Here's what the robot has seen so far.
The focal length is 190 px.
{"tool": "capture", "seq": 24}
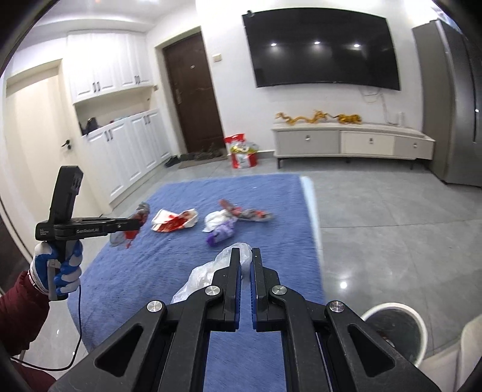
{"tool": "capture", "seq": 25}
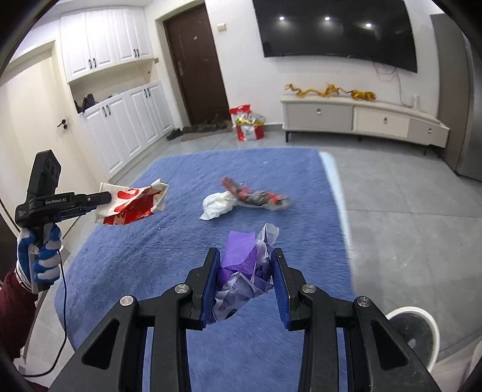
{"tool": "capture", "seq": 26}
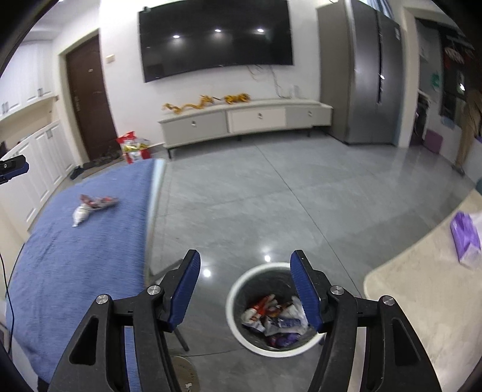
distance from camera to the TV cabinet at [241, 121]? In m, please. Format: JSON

{"value_m": 1.66}

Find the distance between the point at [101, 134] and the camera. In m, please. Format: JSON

{"value_m": 2.02}

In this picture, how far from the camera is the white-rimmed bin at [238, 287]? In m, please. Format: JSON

{"value_m": 0.42}

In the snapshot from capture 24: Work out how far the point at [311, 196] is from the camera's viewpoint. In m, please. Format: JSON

{"value_m": 0.46}

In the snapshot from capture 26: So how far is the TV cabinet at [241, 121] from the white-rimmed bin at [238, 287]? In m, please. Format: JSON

{"value_m": 1.60}

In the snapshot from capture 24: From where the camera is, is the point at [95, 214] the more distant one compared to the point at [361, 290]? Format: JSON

{"value": true}

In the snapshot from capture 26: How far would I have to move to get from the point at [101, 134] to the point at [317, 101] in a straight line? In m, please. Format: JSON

{"value_m": 3.08}

